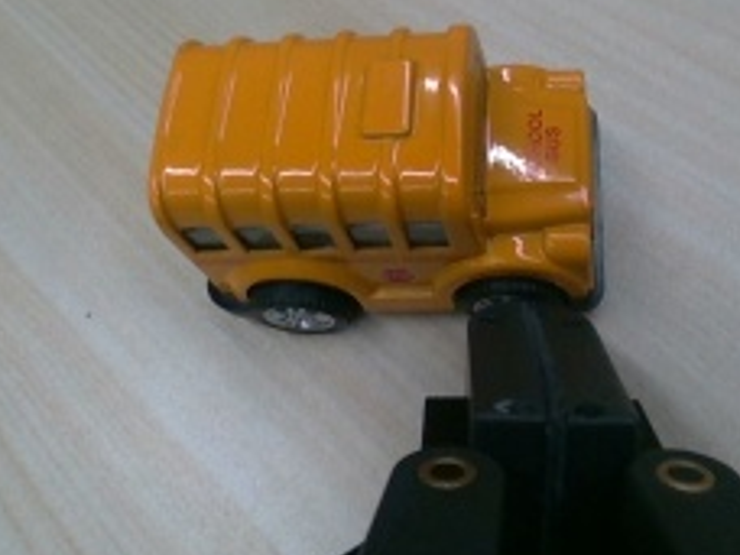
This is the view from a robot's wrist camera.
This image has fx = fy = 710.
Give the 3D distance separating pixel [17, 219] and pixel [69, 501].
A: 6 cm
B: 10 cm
A
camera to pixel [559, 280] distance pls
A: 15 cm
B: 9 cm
B
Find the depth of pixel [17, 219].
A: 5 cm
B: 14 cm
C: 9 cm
B
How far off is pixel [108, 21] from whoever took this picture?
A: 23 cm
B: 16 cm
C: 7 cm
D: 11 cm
B
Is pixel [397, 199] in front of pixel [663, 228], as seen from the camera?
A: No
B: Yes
B
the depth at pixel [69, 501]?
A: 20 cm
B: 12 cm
B
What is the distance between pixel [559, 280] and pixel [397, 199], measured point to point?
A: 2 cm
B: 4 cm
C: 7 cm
A
